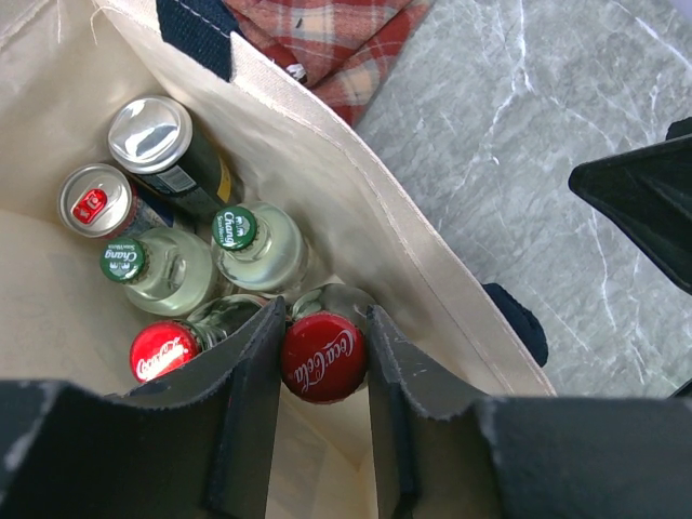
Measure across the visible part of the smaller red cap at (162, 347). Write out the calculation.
Physical size ≈ 2.6 cm
Edges: (130, 363), (191, 333)
Apparent size = √((191 − 130)² + (363 − 333)²) = 68 px
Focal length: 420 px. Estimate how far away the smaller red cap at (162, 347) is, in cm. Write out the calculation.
Distance from the camera = focal length × physical size / apparent size = 420 × 2.6 / 68 = 16.1 cm
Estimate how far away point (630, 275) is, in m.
0.412
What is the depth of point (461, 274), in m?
0.160
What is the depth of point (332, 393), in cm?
12.2
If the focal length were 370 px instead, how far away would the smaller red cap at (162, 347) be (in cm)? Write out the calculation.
Distance from the camera = focal length × physical size / apparent size = 370 × 2.6 / 68 = 14.1 cm
